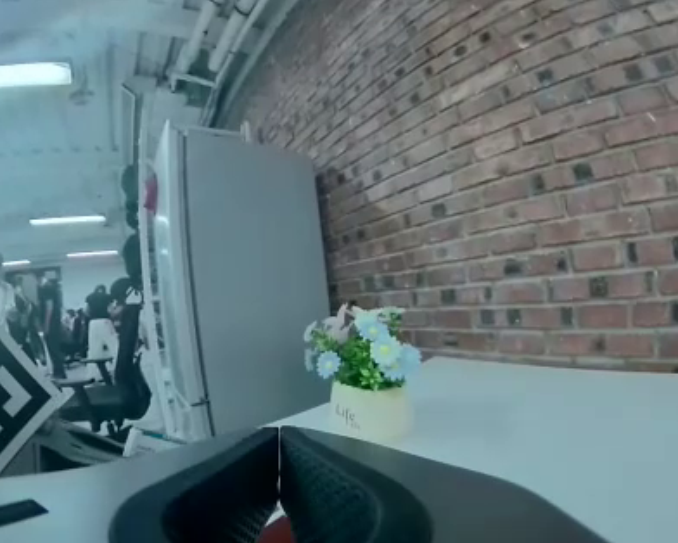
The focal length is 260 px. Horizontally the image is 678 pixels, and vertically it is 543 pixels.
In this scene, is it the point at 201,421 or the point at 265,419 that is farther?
the point at 265,419

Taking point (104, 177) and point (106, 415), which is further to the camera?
point (104, 177)

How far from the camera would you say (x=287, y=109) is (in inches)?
47.00

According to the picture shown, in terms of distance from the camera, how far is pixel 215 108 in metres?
1.72

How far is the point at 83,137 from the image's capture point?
174.4 cm

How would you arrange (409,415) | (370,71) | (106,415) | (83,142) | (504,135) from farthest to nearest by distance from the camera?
1. (83,142)
2. (106,415)
3. (370,71)
4. (504,135)
5. (409,415)

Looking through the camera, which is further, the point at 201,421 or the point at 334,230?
the point at 334,230

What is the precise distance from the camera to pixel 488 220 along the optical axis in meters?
0.62

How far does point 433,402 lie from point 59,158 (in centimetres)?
382.1

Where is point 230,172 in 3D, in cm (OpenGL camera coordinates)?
(-32.8, 32.0, -75.0)

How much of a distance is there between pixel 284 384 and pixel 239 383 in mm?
159

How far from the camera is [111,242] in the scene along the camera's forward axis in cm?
301.8

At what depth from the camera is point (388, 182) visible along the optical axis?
826mm

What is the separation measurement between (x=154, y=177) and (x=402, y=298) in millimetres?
928

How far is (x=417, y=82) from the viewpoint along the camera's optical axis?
71.1cm

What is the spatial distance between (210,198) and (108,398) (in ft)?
4.39

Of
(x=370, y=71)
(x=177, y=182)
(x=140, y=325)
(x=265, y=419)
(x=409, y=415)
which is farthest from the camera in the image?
(x=140, y=325)

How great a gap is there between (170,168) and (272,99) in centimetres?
94.4

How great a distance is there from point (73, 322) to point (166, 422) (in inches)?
182.61

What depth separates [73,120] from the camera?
4.905 feet

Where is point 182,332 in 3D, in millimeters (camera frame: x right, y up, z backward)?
(-417, -162, -604)

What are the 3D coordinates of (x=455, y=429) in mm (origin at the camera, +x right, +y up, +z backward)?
(179, -224, -337)

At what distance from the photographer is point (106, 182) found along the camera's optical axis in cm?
252.7
